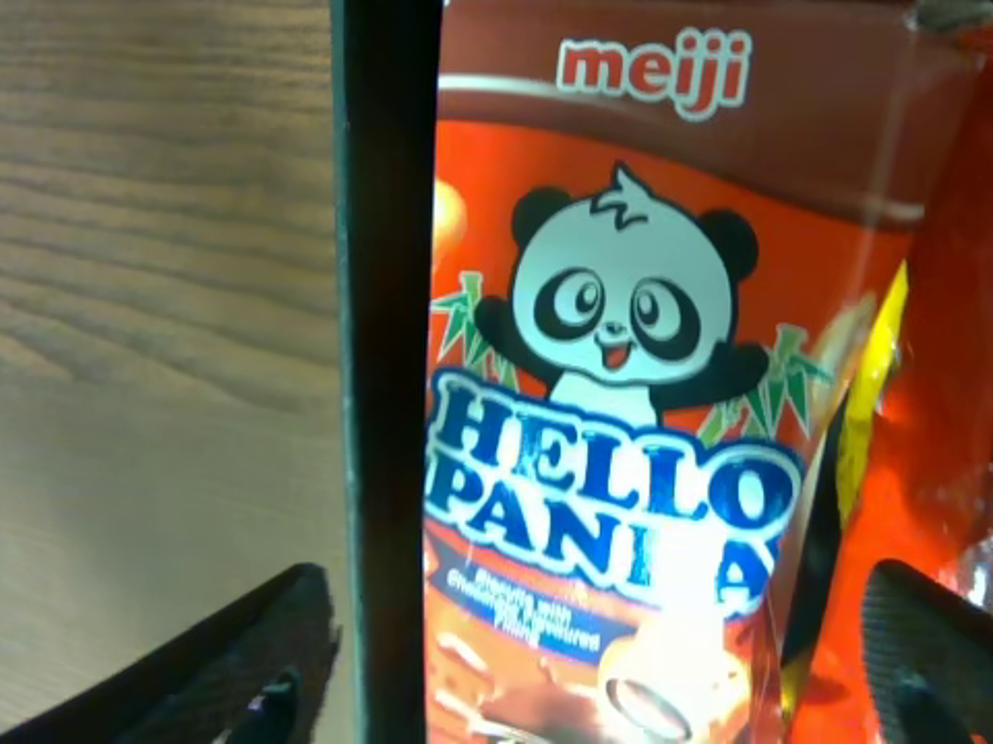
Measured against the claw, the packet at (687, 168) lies right.
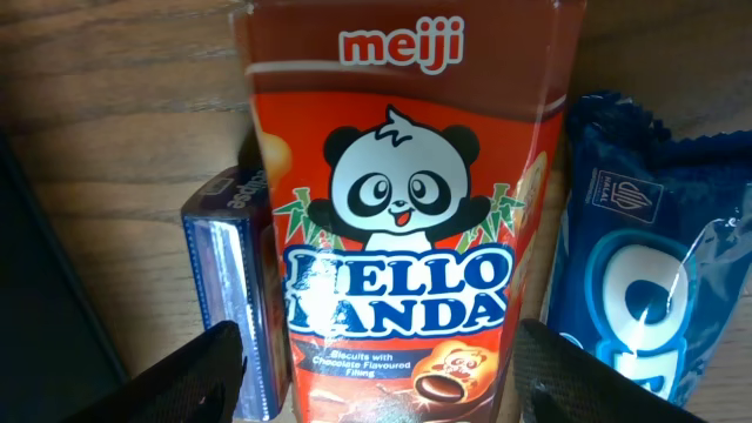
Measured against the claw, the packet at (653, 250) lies right.
